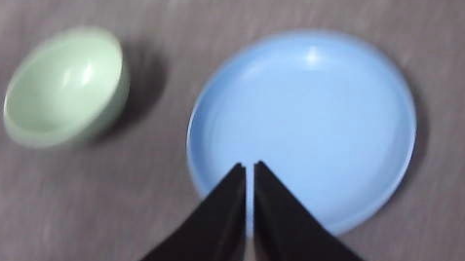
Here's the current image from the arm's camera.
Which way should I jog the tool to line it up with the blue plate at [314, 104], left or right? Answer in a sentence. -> With respect to the fingers, the blue plate is located on the right.
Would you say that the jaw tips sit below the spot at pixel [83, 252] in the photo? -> No.
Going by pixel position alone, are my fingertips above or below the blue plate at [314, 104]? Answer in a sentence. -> The fingertips appear below the blue plate at [314, 104] in the photo.
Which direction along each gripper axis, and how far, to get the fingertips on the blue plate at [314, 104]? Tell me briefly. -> It's 6.3 cm right, 10.8 cm down and 27.2 cm forward.
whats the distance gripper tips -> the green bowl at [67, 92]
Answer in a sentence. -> Measured at the fingertips, my distance to the green bowl is 43.7 cm.
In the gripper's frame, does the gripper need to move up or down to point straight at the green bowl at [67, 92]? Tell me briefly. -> The gripper should go down.
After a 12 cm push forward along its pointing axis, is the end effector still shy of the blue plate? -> yes
